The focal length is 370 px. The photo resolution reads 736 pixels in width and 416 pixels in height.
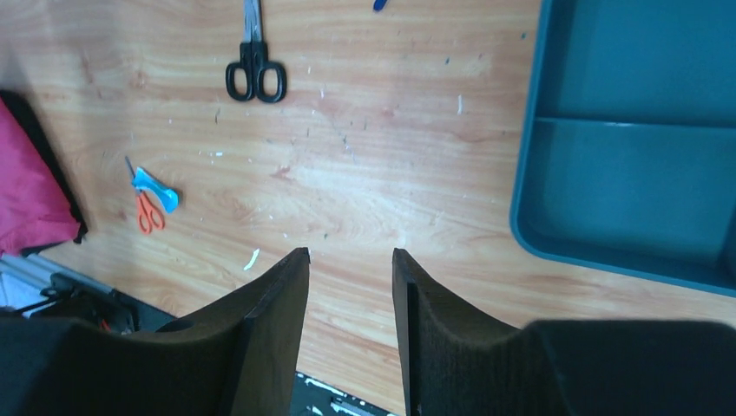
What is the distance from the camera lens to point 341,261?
1.040 ft

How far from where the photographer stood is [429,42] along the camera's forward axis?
24.0 cm

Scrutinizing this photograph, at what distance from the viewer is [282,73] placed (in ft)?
0.960

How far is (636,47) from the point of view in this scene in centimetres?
19.1

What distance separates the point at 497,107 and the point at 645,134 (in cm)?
7.9

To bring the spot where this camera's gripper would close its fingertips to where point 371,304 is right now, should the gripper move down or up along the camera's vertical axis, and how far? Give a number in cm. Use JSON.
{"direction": "down", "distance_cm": 6.3}

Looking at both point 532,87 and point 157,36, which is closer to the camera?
point 532,87

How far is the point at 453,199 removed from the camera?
0.850 feet

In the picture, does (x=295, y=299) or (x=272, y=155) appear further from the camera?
(x=272, y=155)

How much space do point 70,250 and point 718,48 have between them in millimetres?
709

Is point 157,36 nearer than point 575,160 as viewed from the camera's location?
No

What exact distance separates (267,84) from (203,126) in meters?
0.090

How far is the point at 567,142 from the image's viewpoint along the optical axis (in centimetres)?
21.8

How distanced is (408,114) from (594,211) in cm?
13.1

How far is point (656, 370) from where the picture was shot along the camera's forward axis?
0.030 meters

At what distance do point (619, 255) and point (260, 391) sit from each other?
0.698ft

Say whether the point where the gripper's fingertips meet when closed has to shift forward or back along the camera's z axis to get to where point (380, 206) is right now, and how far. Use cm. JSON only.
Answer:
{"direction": "forward", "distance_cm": 13.7}

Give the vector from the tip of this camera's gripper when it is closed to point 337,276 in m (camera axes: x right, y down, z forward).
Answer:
(-0.018, 0.041, 0.174)

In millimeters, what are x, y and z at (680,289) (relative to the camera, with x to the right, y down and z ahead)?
(181, 48, 211)

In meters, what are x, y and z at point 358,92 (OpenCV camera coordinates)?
(-0.005, -0.083, 0.271)

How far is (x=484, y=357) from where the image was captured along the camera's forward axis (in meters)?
0.044

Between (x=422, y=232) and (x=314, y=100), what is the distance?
5.15 inches

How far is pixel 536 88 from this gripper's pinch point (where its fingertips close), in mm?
134

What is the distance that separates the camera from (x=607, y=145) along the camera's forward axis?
20.9cm

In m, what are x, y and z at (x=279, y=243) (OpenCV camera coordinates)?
(-0.078, 0.035, 0.344)

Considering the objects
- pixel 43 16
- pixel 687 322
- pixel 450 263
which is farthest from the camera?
pixel 43 16

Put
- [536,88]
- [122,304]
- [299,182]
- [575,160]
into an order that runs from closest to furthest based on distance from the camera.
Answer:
[536,88], [575,160], [299,182], [122,304]
